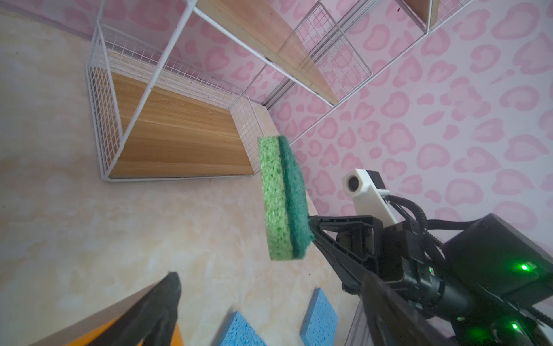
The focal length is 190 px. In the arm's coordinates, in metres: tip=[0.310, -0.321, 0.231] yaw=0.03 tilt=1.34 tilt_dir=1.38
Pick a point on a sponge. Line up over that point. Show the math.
Sponge: pixel (239, 334)
Going straight down, the gripper lands at: (120, 338)
Gap right in the image ≈ 0.142 m
Gap up in the image ≈ 0.014 m
Image right, in the arm's axes = (cos(yaw), sin(yaw)) = (cos(0.03), sin(0.03)) = (1.000, 0.030)
Image up, in the arm's axes = (-sin(yaw), cos(yaw)) = (-0.030, 1.000)
Move = gap right × image right + gap up × image up = 0.142 × (1.000, 0.030) + 0.014 × (-0.030, 1.000) = (0.142, 0.018) m
New position = tip + move = (0.310, -0.321) + (0.142, 0.018) = (0.452, -0.303) m
Distance to move = √(0.142² + 0.018²) = 0.143 m
Lined up before moving (within 0.02 m)? 0.143 ≥ 0.02, so no
